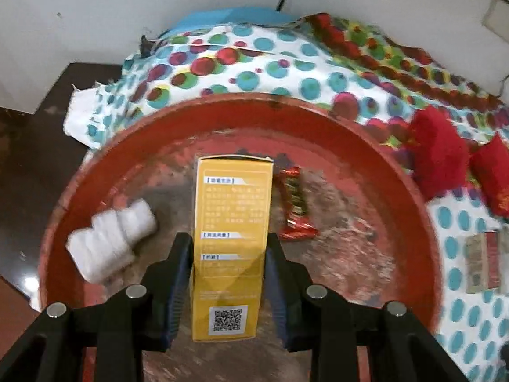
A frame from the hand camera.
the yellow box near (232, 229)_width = 3 cm
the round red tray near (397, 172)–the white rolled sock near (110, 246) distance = 23 cm
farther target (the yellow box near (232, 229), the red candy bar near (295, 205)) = The red candy bar
